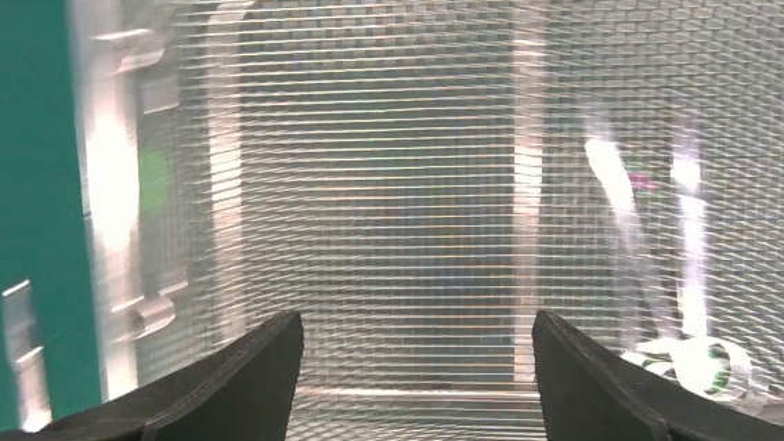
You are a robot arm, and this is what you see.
how far ahead of the gripper tips is the instrument at (686, 364) along its axis
A. 50 millimetres
B. 99 millimetres
C. 25 millimetres
A. 50 millimetres
how far ahead of the gripper tips is the tray at (96, 166) along its axis
A. 18 millimetres
B. 40 millimetres
C. 85 millimetres
C. 85 millimetres
Find the left/right offset of the instrument at (686, 364) relative to the tips of the gripper.
A. left by 133 millimetres
B. right by 133 millimetres
B. right by 133 millimetres
